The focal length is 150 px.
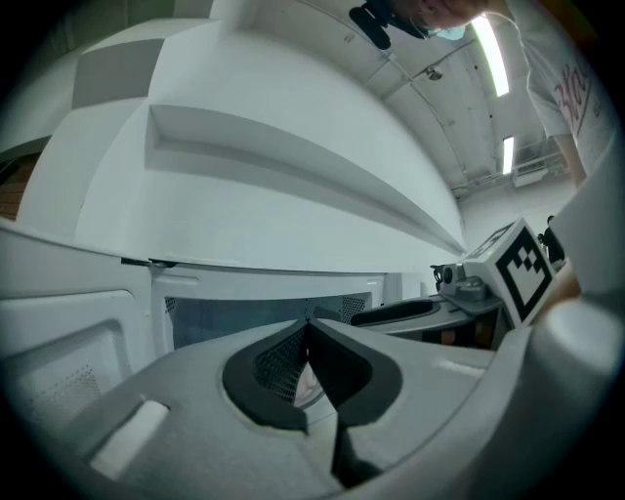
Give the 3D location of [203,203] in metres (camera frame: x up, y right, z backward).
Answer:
(0.140, -0.347, -0.408)

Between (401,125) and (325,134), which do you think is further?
(401,125)

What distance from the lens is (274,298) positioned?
153mm

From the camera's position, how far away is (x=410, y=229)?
1114 mm

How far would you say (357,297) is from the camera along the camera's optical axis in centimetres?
25.9

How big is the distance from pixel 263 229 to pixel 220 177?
24.6cm

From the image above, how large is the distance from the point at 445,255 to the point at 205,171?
9.240 feet

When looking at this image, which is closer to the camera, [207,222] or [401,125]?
[207,222]

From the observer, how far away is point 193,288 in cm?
11.4

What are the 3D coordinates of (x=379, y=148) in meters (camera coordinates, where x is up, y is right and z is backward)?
(0.604, 0.429, -0.756)

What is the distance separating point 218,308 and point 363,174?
0.773 m

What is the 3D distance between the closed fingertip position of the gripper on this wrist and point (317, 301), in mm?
278

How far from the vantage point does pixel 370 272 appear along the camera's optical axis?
0.780 feet

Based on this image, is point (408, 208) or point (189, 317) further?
point (408, 208)

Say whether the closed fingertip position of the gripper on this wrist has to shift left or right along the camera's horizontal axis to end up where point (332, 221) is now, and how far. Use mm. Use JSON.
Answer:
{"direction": "right", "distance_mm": 97}

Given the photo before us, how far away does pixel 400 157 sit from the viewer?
0.942 m

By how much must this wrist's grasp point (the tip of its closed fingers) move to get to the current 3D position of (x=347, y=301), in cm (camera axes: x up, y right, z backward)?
(-5.7, 6.7, -17.0)

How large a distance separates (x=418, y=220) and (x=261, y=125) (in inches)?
54.94

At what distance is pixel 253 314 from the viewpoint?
0.369 meters

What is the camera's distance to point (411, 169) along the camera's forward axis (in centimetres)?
103.0

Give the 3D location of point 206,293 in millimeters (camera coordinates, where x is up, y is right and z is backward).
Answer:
(-45, -98, -119)

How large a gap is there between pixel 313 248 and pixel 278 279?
43.7 centimetres

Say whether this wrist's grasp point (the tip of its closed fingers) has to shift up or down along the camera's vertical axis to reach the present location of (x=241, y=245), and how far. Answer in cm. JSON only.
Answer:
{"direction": "up", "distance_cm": 5.6}

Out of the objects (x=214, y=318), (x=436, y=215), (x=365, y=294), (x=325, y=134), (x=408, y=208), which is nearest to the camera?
(x=365, y=294)

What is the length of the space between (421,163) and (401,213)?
936mm

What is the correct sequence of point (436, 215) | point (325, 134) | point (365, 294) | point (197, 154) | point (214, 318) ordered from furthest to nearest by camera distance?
point (436, 215) > point (325, 134) > point (197, 154) > point (214, 318) > point (365, 294)

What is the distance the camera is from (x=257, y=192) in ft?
1.665
